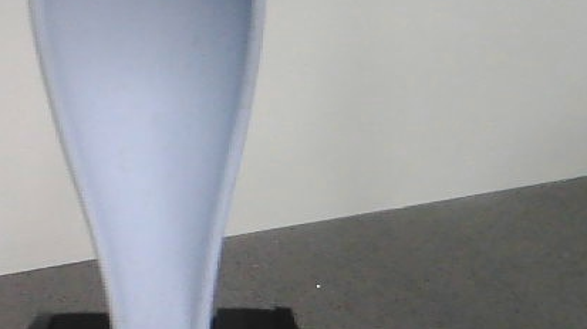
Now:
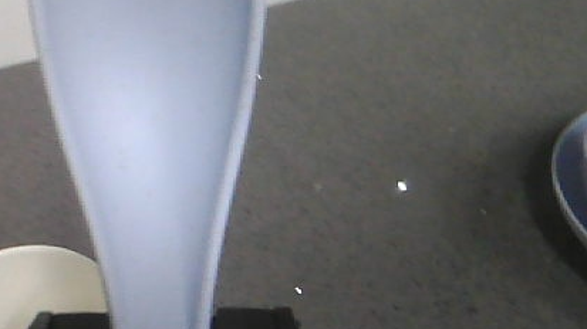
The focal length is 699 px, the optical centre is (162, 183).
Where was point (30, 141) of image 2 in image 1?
out of view
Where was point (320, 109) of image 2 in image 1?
[379, 323]
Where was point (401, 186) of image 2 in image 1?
out of view
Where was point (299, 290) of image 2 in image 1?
out of view
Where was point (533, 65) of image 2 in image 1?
out of view
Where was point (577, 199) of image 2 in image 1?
out of view
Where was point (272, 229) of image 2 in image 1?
out of view
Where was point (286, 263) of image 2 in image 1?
out of view
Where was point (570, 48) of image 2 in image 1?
out of view
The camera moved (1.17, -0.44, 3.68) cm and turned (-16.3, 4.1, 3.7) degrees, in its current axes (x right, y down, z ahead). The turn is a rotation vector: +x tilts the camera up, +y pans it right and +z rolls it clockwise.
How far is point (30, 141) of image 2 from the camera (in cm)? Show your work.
Match in image 1: out of view, so can't triangulate
Depth by eye ≈ 56.9 cm
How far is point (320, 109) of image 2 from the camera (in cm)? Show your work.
Match in image 1: (379, 323)
Lens distortion: small
With the camera's turn undone = (379, 323) rotated by (16.3, -4.1, -3.7) degrees = (324, 109)
Disparity in x = 324 - 320 = 4 px, too small to triangulate
Depth by eye ≈ 56.5 cm
